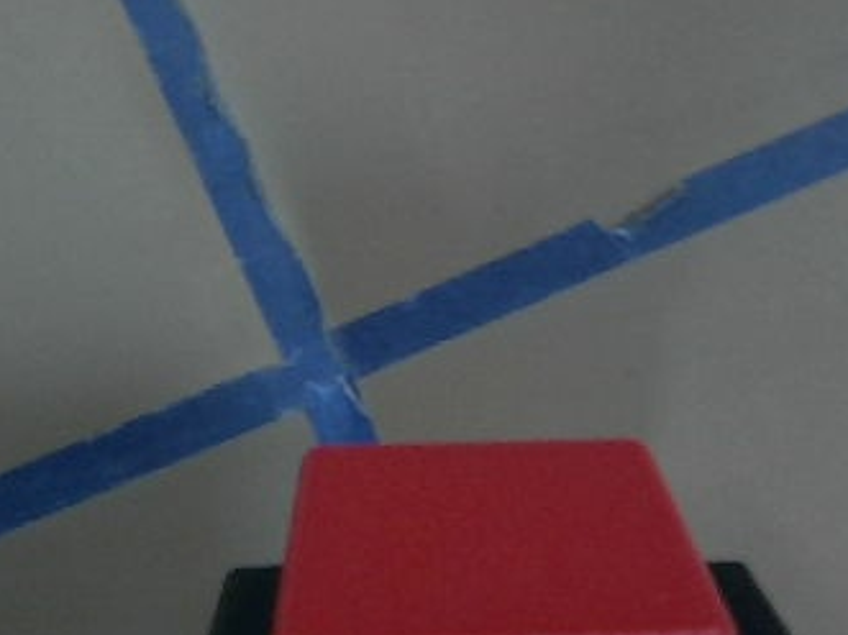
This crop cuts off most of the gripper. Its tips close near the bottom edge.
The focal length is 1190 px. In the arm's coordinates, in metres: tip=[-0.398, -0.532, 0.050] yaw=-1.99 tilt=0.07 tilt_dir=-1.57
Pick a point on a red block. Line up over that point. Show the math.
Red block: pixel (498, 610)
Going straight down, the gripper lands at: (483, 630)
Error right in the picture ≈ -0.001 m
Error up in the picture ≈ 0.015 m
Picture right, in the arm's axes = (cos(yaw), sin(yaw)) = (cos(-1.99), sin(-1.99)) = (-0.407, -0.913)
Picture up, in the arm's axes = (-sin(yaw), cos(yaw)) = (0.913, -0.407)
Move = error right × picture right + error up × picture up = -0.001 × (-0.407, -0.913) + 0.015 × (0.913, -0.407) = (0.014, -0.005) m
Target = tip + move = (-0.398, -0.532) + (0.014, -0.005) = (-0.384, -0.537) m
Distance to move = √(0.014² + (-0.005)²) = 0.015 m
Lined up before the move (within 0.02 m)? 0.015 < 0.02, so yes
